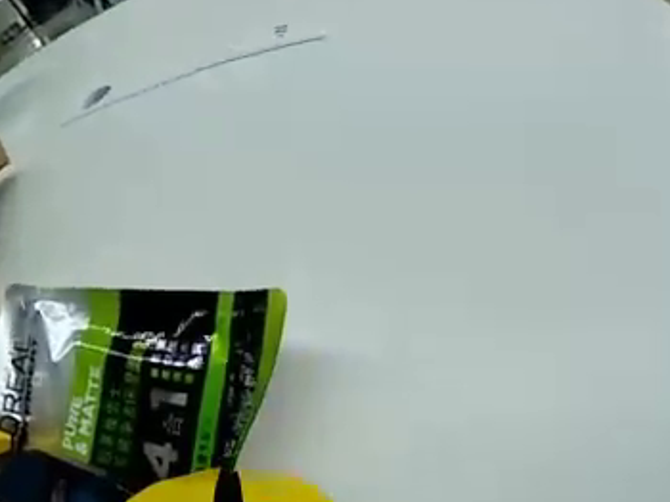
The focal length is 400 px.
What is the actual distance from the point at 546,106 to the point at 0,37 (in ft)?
21.926

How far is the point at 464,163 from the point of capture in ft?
0.623

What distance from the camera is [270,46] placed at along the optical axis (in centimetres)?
31.4

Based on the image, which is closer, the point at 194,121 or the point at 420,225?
the point at 420,225

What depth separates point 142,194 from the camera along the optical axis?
0.230 m

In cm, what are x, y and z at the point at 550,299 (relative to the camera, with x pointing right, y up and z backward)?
(8.6, -1.6, -14.2)

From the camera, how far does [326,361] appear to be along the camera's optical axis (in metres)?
0.145

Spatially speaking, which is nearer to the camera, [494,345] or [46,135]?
[494,345]

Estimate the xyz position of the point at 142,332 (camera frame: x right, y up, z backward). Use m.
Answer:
(-0.069, -0.029, -0.133)

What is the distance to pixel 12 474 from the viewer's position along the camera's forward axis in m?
0.120

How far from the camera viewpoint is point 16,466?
0.397 feet

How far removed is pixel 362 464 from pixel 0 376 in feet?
0.561

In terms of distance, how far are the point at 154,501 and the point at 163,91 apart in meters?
0.333

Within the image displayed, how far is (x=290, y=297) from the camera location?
165mm

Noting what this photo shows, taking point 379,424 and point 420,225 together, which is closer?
point 379,424

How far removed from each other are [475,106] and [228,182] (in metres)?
0.149

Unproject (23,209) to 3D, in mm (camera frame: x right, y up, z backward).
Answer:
(-260, 43, -269)

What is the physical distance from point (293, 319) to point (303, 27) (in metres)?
0.281

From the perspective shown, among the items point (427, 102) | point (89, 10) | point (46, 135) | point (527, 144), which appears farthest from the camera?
point (89, 10)

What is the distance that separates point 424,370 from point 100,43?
0.692 m

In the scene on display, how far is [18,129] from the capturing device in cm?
41.3

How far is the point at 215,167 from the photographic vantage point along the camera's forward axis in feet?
0.746

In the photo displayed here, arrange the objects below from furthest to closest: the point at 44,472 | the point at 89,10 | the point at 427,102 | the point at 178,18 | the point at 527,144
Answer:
the point at 89,10, the point at 178,18, the point at 427,102, the point at 527,144, the point at 44,472
